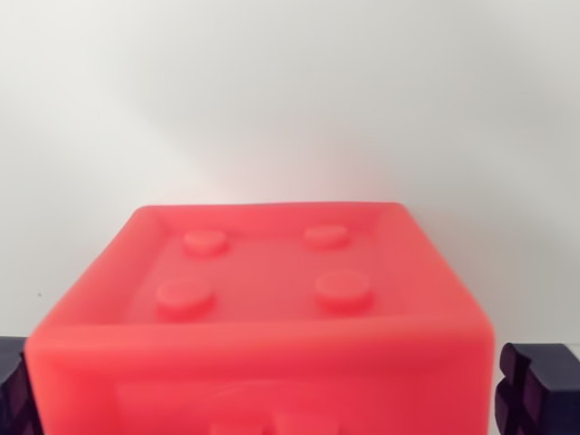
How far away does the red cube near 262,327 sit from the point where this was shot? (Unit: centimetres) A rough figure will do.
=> about 7 cm
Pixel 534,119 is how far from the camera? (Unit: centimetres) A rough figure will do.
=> about 11 cm
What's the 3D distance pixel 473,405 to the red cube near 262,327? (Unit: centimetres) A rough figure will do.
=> about 3 cm
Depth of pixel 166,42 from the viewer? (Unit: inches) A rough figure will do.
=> about 4 in
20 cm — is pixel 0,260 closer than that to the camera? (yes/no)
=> yes
